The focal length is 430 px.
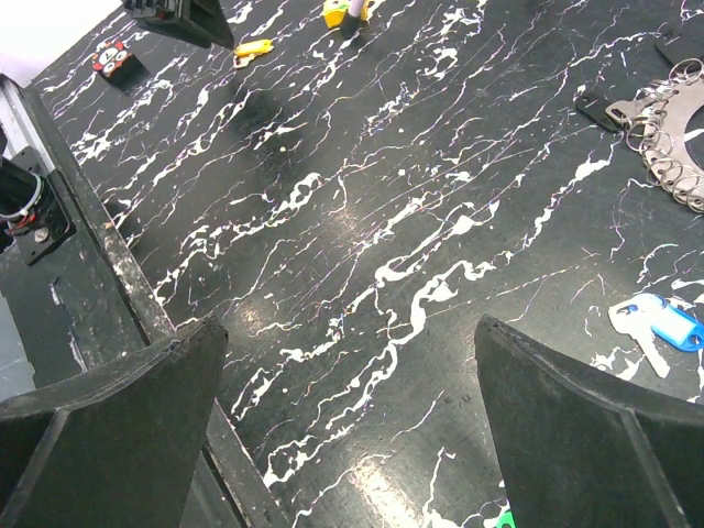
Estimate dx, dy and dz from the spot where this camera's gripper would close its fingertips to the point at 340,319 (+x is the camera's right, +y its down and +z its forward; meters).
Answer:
(-0.009, 0.023, 0.211)

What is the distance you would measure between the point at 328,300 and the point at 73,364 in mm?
272

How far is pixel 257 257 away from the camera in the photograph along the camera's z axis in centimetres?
41.1

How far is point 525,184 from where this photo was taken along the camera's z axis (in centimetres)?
35.8

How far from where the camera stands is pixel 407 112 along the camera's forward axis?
1.394ft

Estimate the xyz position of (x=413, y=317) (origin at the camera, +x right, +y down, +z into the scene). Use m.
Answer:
(0.048, 0.039, 0.343)

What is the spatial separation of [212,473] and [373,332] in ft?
0.569

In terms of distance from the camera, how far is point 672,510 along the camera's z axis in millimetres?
61

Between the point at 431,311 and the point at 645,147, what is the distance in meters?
0.213

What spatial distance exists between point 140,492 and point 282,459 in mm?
260

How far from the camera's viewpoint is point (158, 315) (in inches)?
16.66

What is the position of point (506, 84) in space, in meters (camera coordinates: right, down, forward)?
(0.145, -0.174, 0.403)

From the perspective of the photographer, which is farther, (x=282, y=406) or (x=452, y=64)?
(x=452, y=64)

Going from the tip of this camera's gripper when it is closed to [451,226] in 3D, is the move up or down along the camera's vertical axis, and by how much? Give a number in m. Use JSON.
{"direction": "up", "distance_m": 0.055}

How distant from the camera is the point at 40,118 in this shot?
2.062ft

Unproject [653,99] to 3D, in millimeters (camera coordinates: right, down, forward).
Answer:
(246, -138, 348)

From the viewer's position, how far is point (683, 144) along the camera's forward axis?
0.326 metres

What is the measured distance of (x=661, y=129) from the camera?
1.097 feet

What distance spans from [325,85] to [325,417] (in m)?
0.348

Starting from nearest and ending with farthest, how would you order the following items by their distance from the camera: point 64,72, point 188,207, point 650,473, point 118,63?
point 650,473, point 188,207, point 118,63, point 64,72

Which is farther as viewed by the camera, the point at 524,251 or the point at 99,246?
the point at 99,246

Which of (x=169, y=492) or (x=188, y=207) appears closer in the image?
(x=169, y=492)

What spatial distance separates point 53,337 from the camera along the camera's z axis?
0.449m

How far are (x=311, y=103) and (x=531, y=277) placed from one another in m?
0.296

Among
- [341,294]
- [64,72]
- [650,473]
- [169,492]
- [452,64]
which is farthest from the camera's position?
[64,72]

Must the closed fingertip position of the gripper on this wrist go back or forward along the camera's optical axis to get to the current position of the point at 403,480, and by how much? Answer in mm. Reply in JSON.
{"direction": "forward", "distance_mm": 150}

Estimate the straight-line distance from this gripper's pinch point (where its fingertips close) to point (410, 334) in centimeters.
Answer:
19.7
